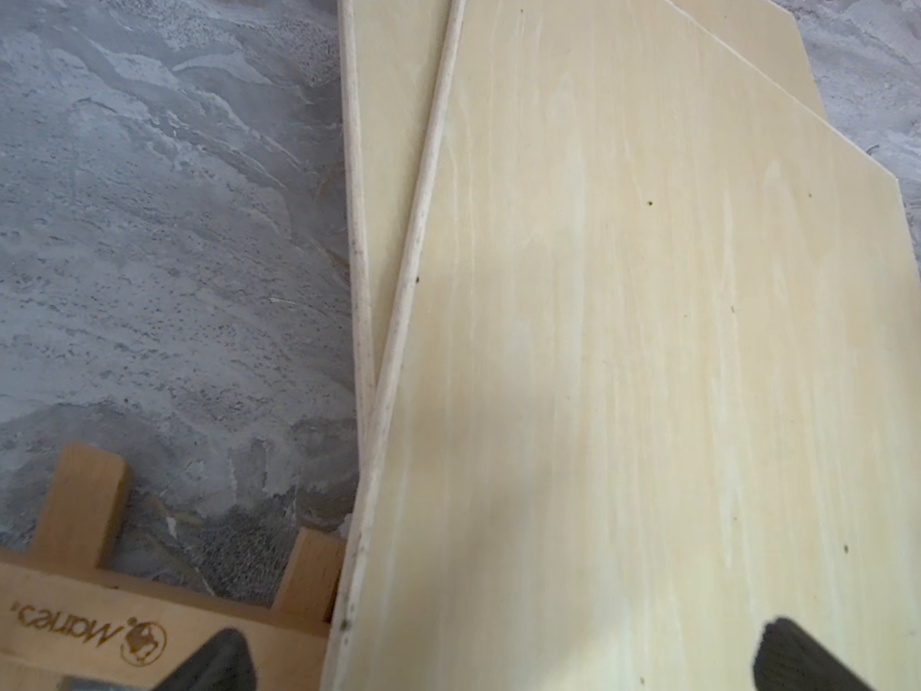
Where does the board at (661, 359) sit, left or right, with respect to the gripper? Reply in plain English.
Confirmed: right.

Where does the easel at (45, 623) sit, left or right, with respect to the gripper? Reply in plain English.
Confirmed: left.

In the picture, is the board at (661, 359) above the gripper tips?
Yes.

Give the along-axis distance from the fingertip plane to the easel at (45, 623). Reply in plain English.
Around 3.1 cm to go.

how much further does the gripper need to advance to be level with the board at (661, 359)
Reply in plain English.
That'd be 8.9 cm.

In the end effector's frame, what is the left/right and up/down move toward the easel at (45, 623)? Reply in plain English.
It's 12.4 cm left and 3.5 cm down in the gripper's frame.

